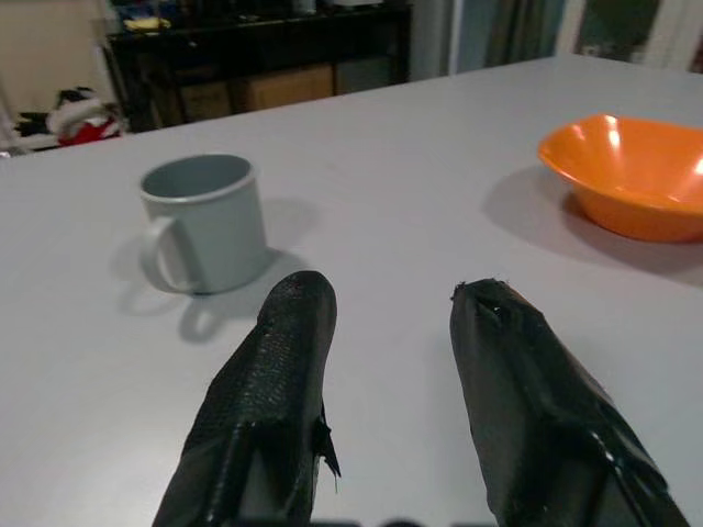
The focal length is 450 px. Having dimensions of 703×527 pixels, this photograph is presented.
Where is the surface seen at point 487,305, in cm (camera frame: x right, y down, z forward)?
(2.5, 0.8, 8.6)

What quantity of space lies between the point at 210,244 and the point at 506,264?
0.216 m

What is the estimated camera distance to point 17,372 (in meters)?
0.268

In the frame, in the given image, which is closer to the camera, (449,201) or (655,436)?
(655,436)

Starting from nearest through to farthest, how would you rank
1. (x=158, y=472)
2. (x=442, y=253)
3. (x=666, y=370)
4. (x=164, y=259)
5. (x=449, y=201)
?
(x=158, y=472) → (x=666, y=370) → (x=164, y=259) → (x=442, y=253) → (x=449, y=201)

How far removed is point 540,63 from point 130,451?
972 mm

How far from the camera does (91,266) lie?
13.99 inches

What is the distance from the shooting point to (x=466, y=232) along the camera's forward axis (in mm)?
376

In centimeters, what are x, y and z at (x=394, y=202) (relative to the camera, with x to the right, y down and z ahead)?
(3.7, -5.7, 42.2)

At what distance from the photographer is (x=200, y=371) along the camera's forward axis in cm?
26.4

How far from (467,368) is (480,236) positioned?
0.950 feet

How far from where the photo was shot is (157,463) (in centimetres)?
21.6

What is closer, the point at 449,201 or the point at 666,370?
the point at 666,370

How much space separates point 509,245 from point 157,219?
0.259 metres

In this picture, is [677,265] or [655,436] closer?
[655,436]

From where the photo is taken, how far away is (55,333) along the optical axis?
11.60 inches

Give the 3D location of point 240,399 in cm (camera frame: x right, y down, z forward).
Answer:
(-1.6, 1.9, 6.1)

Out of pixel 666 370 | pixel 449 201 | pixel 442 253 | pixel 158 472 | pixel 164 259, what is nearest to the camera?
pixel 158 472

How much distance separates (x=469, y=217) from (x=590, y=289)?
119 millimetres

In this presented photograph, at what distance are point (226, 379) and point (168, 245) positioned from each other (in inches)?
9.80

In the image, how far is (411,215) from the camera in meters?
0.402

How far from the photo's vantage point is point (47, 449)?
22.5cm

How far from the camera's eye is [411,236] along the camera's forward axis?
1.226 feet
